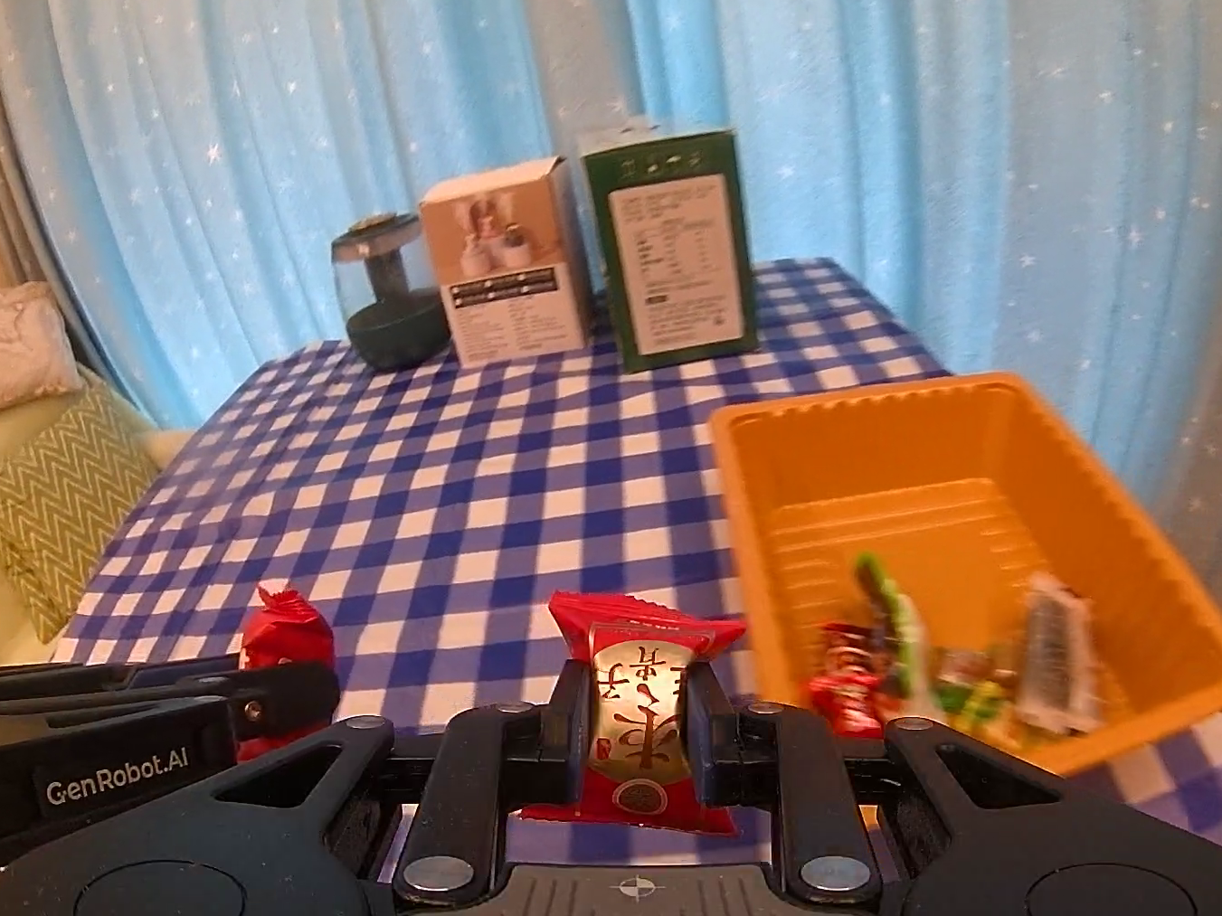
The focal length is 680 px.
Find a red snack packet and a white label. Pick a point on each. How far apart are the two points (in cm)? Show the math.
Red snack packet: at (639, 647), depth ≈ 14.0 cm
White label: at (675, 235), depth ≈ 53.2 cm
Offset across the image ≈ 26.4 cm
Depth offset = 53.2 − 14.0 = 39.2 cm
Straight-line distance = √(offset across the image² + depth offset²) = √(26.4² + 39.2²) = 47.3 cm
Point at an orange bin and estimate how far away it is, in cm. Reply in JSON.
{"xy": [961, 480], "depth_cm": 41.5}
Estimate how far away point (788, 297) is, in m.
0.698
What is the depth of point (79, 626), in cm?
44.0
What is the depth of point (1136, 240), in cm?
67.2
